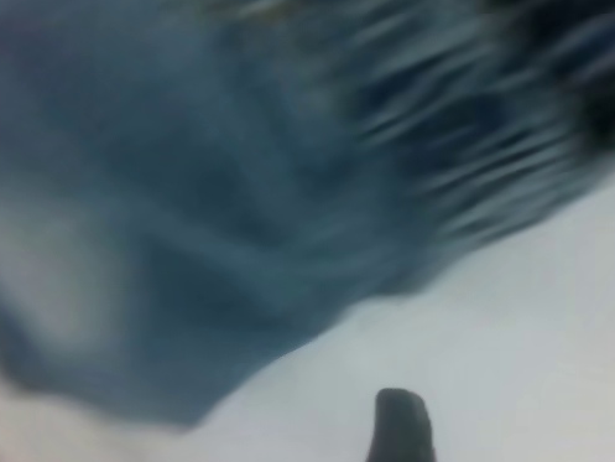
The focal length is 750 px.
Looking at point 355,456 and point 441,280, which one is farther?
point 355,456

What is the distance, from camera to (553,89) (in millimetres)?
158

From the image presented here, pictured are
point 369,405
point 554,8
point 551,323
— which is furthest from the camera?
point 369,405

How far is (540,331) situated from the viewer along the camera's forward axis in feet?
0.668

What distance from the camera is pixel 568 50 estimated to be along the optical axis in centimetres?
15.2

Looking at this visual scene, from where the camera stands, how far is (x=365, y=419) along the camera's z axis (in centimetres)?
28.0

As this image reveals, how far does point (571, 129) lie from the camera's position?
0.162 meters

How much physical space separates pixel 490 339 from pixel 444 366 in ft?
0.077

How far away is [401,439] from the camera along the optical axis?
0.342 feet

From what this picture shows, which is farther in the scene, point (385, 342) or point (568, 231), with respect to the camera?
point (385, 342)

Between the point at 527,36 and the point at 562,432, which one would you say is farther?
the point at 562,432

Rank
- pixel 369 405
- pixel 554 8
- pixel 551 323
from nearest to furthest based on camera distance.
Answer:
pixel 554 8 < pixel 551 323 < pixel 369 405

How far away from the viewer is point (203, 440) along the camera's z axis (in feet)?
1.257

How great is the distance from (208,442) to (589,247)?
25.5 cm

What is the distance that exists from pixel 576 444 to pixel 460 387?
37 millimetres

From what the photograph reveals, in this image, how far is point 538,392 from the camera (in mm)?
215

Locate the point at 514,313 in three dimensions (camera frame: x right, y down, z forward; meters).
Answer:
(0.057, 0.023, 0.206)

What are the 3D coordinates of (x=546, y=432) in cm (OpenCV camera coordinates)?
(7.0, 5.9, 22.2)

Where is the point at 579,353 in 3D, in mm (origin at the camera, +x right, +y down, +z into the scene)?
(72, 32, 199)

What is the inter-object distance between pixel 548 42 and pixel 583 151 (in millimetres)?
26

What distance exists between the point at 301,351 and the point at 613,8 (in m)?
0.176

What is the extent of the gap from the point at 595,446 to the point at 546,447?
0.056 feet

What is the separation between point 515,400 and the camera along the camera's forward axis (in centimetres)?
22.3
